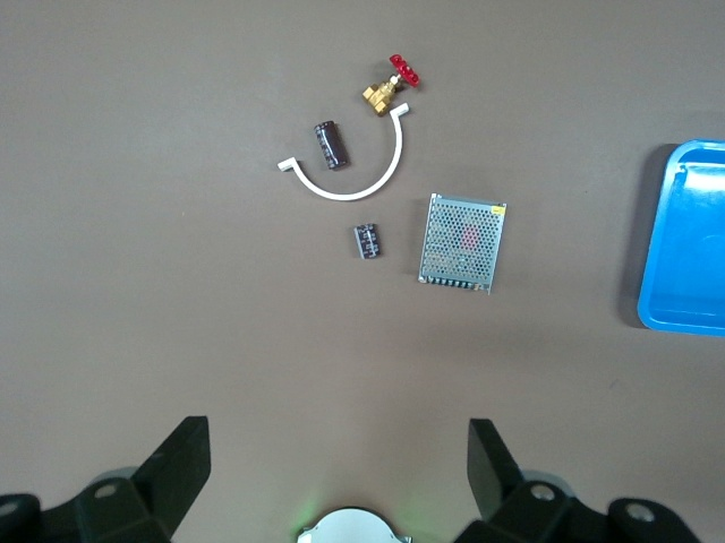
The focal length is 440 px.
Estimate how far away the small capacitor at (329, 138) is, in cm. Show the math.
Real span ≈ 6.6 cm
Endpoints: (323, 122), (340, 167)
Apparent span = √((340 - 323)² + (167 - 122)²) = 48 px
Distance from the camera = focal length · real span / apparent span = 440 · 6.6 / 48 = 60.5 cm
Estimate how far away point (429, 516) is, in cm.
72.7
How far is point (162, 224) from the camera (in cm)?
66.6
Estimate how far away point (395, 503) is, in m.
0.727
